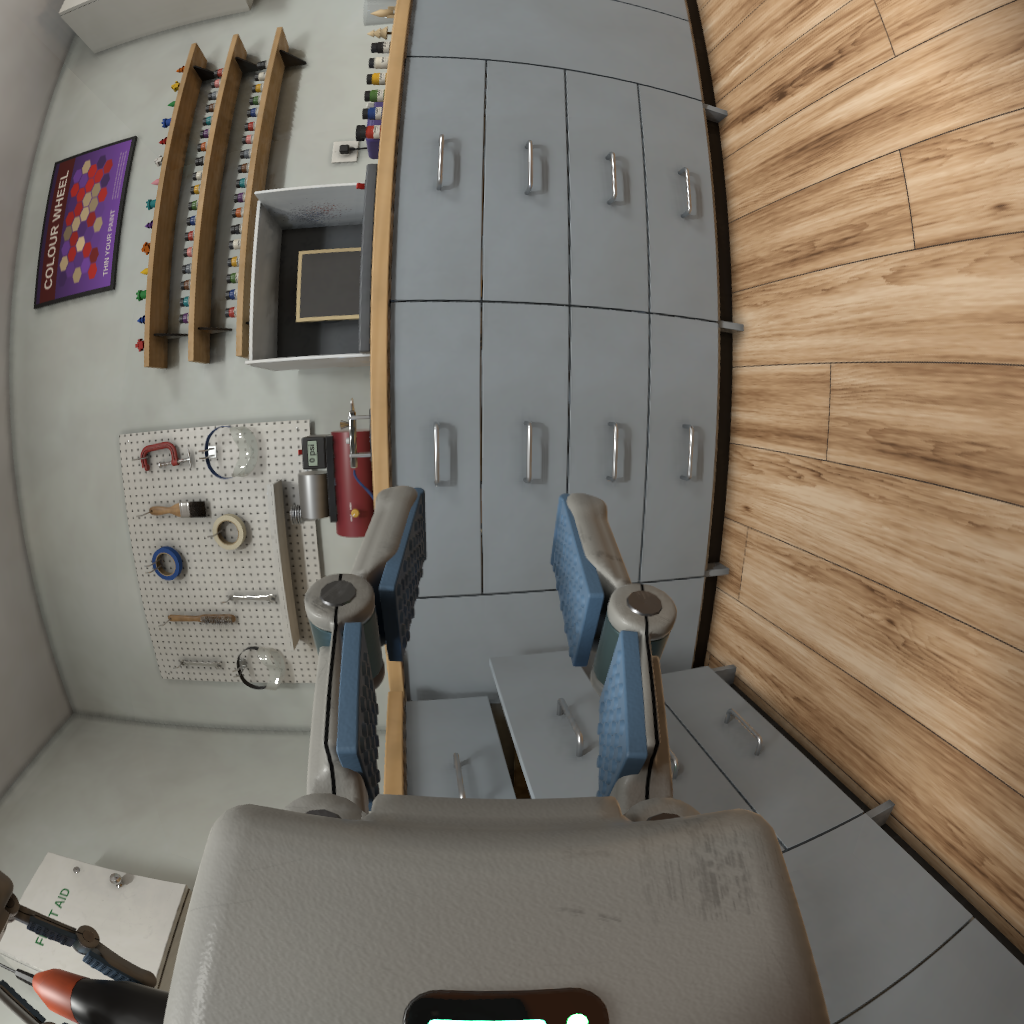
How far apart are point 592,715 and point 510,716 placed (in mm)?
146

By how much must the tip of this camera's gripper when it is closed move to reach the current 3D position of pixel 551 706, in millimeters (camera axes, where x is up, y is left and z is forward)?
(-344, -78, 740)

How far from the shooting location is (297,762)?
1.49m

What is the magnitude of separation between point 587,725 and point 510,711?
0.14m

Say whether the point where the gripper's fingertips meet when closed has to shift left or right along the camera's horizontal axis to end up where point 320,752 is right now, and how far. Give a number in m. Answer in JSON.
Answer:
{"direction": "left", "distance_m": 0.027}

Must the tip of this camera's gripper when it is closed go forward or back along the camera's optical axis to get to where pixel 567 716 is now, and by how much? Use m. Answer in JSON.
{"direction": "forward", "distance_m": 0.648}

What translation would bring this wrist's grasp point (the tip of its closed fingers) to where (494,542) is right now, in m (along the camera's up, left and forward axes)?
(-0.054, 0.032, 0.953)

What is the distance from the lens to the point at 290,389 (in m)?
1.42

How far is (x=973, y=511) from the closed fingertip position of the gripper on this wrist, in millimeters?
813

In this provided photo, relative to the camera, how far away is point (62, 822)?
3.029ft

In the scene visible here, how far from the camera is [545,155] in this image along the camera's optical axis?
92.1 centimetres

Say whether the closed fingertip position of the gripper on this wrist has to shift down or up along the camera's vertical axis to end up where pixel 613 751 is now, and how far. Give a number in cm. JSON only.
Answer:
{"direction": "down", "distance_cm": 3.2}

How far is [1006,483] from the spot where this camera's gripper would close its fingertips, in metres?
0.79

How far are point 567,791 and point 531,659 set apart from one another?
1.349ft

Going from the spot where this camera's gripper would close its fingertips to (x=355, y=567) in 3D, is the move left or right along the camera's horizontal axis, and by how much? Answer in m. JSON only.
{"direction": "left", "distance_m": 0.029}

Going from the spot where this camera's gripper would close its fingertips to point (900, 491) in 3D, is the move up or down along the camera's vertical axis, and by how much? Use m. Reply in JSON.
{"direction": "up", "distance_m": 0.047}

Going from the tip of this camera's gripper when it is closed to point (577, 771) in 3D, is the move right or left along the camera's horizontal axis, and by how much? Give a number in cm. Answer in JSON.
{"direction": "right", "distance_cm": 10.6}

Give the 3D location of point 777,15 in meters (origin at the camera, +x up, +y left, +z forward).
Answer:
(1.188, -0.635, 0.661)

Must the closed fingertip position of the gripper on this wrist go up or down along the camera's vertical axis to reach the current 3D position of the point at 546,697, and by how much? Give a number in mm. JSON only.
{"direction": "down", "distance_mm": 337}

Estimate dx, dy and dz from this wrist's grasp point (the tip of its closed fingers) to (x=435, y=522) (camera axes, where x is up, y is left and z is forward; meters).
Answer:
(-0.011, 0.155, 0.920)
